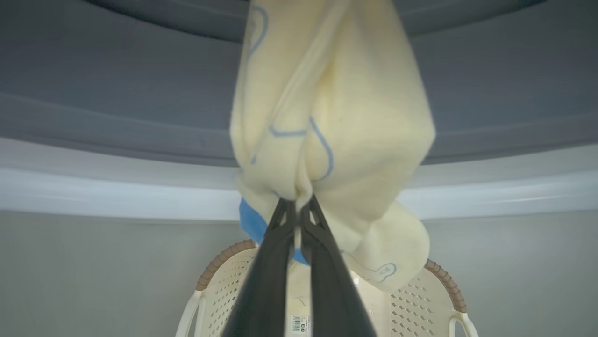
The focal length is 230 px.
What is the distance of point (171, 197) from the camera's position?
0.174 m

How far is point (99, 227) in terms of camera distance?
38.6cm

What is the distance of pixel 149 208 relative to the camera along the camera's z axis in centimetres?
17.0

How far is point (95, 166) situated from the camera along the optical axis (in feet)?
0.469

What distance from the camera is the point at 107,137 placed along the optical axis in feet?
0.313
